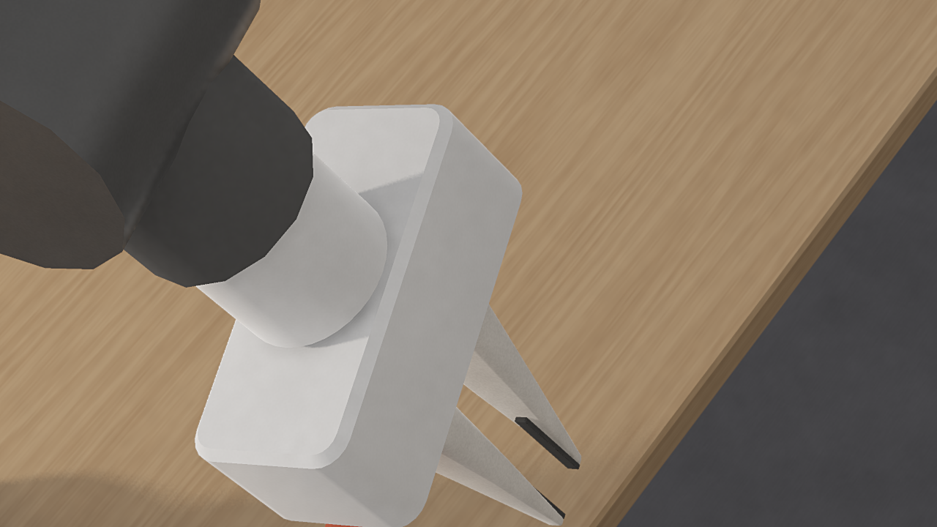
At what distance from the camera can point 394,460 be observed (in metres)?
0.744

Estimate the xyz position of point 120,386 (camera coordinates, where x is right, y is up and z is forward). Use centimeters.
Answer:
(-15.6, -5.5, 124.6)

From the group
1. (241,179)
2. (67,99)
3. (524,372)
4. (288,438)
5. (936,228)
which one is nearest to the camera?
(67,99)

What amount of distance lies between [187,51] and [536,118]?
0.666 m

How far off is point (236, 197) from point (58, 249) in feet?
0.157

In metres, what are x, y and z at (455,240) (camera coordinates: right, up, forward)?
(-0.004, 0.006, 0.766)

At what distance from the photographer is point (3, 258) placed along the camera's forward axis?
4.225 ft

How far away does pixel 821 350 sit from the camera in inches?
85.53

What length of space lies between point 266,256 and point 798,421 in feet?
4.799

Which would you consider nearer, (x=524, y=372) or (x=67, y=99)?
(x=67, y=99)

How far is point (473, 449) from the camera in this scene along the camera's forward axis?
0.800m

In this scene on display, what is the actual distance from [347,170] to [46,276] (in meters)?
0.534

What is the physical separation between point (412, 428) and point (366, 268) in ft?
0.154

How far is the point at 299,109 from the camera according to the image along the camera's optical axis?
1327mm

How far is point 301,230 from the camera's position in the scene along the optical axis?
0.716 meters

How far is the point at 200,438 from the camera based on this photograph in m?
0.752

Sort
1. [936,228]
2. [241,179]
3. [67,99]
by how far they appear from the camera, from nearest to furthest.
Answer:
[67,99], [241,179], [936,228]

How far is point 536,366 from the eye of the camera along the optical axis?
1241mm

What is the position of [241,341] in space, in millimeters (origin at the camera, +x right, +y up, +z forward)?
(-62, -21, 762)

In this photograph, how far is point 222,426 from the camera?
75.0cm

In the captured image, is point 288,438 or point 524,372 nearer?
point 288,438

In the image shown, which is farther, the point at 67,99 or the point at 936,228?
the point at 936,228

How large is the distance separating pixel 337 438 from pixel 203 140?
0.313 ft
